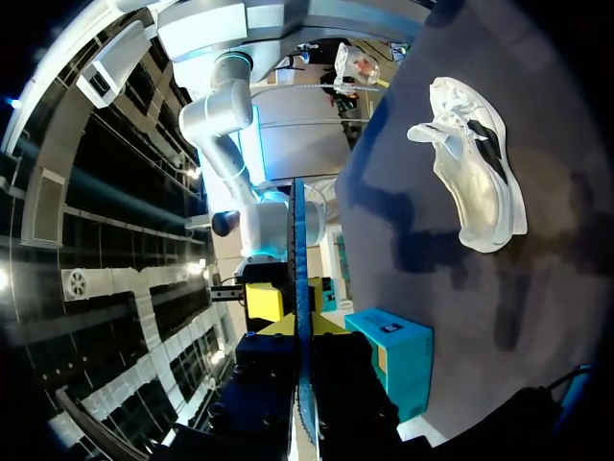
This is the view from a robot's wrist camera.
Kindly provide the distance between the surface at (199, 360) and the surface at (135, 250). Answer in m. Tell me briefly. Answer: As the crow flies, the surface at (199, 360) to the surface at (135, 250) is 3.93 meters.
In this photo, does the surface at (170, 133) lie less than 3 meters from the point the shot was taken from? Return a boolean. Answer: false
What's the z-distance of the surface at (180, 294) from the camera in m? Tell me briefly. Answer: The surface at (180, 294) appears at a camera distance of 4.83 meters.
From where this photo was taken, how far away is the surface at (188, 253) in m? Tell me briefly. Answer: The z-distance from the camera to the surface at (188, 253) is 5.43 meters.
